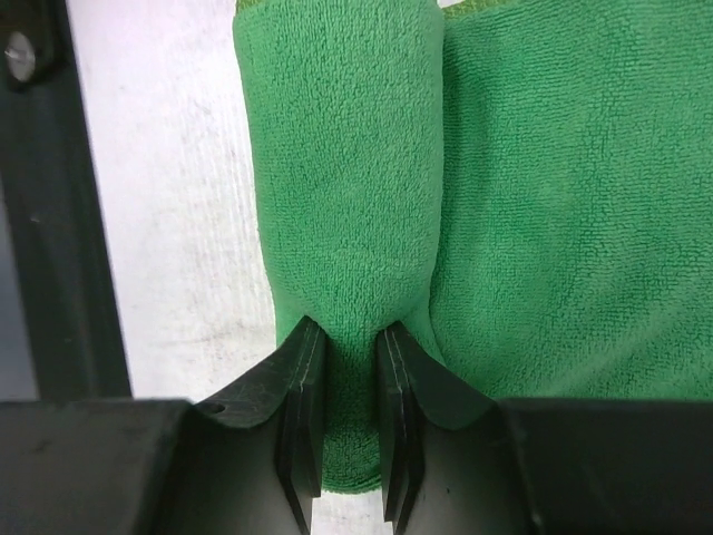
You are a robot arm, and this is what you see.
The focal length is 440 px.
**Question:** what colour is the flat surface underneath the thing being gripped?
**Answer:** white

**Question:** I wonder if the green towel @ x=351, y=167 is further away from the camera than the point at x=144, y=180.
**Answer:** nope

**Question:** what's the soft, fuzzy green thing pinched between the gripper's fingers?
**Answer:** a towel

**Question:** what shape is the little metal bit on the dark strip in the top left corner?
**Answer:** round

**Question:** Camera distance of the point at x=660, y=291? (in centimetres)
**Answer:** around 12 cm

